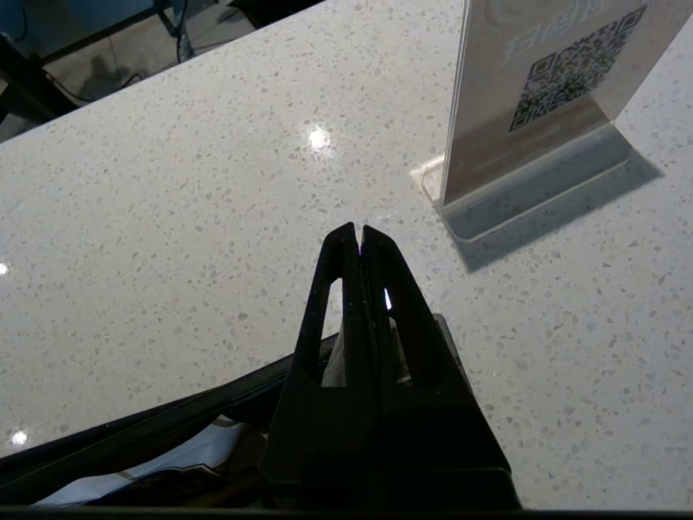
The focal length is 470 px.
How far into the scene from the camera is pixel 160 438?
0.138 m

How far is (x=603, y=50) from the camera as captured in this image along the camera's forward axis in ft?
0.581

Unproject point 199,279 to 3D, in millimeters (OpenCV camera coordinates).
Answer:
(-82, 11, 258)

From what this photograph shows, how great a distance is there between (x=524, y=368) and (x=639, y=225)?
3.62 inches

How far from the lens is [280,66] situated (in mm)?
292

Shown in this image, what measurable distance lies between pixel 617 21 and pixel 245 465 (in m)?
0.200

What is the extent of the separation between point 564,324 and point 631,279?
0.127 feet

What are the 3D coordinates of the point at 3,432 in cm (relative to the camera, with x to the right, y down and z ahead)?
(-19.1, 9.6, 24.8)

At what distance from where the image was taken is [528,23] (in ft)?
0.467

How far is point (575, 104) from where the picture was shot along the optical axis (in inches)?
8.22

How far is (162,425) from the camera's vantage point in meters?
0.140

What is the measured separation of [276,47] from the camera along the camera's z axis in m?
0.297

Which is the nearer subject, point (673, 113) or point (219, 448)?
point (219, 448)

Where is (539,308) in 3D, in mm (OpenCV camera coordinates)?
(93, 24, 233)

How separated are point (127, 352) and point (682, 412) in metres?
0.272

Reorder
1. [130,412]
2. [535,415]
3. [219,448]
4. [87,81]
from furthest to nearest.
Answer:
[87,81] > [130,412] > [535,415] > [219,448]

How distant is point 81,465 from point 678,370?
246 mm

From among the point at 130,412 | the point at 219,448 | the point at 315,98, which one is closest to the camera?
the point at 219,448

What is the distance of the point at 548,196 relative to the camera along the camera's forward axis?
9.73 inches

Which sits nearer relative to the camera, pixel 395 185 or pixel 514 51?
pixel 514 51

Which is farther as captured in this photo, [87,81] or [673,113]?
[87,81]

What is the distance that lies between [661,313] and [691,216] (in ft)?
0.169

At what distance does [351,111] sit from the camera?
27.7cm
